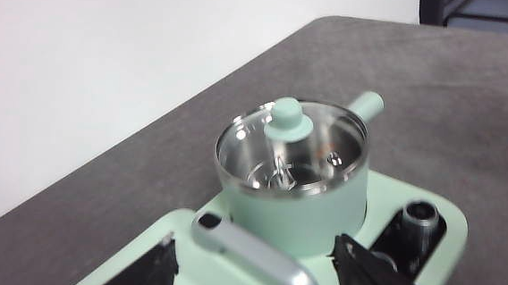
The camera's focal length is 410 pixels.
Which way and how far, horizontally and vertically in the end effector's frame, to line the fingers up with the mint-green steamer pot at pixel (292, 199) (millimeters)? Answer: It's 32 millimeters to the right and 94 millimeters down in the gripper's frame.
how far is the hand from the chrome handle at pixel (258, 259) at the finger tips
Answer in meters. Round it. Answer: I estimate 0.21 meters.
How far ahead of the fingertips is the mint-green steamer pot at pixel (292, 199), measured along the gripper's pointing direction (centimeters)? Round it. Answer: About 21 centimeters along the axis.
